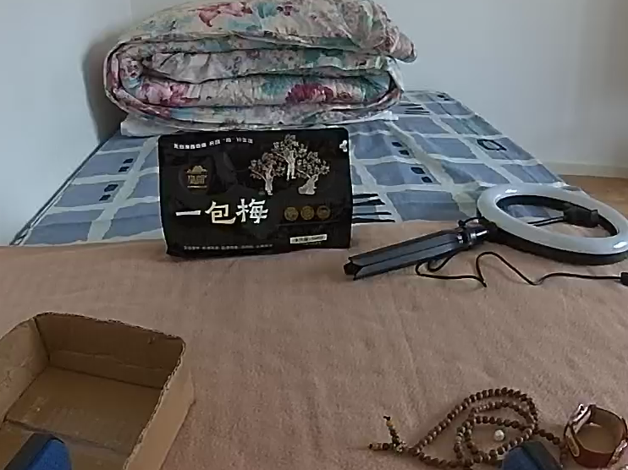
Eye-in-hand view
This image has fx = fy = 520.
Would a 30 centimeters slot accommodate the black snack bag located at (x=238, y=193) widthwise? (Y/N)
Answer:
Y
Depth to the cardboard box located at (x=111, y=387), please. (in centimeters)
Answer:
~44.8 centimeters
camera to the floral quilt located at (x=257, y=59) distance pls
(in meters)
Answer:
~1.148 meters
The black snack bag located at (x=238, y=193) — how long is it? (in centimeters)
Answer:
~23.4 centimeters
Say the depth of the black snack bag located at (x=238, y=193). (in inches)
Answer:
~24.7 inches
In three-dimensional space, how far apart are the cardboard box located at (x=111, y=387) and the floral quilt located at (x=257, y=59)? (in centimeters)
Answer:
~95.1 centimeters
